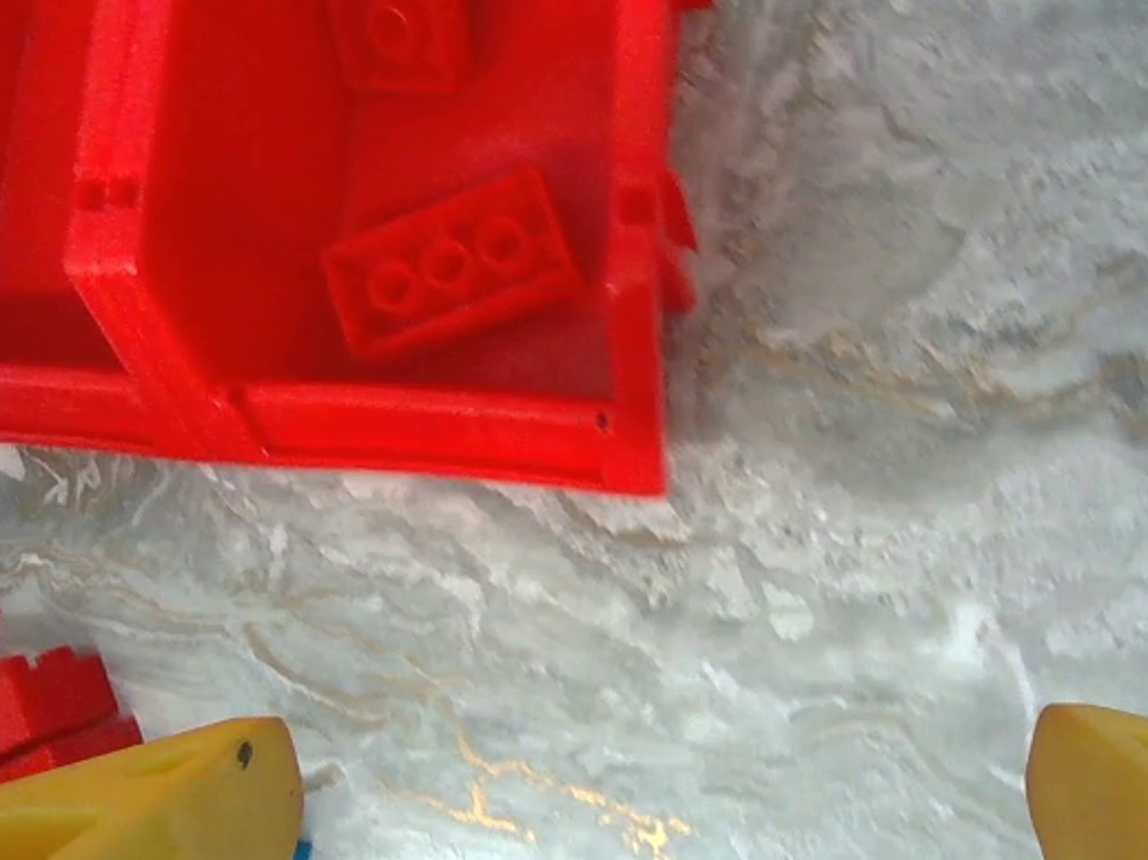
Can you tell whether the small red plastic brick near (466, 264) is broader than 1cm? yes
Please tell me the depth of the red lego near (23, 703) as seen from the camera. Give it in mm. 234mm
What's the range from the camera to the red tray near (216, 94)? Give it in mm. 202mm
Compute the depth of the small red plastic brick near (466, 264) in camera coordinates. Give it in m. 0.23m
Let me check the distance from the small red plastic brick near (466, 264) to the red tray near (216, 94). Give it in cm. 7cm
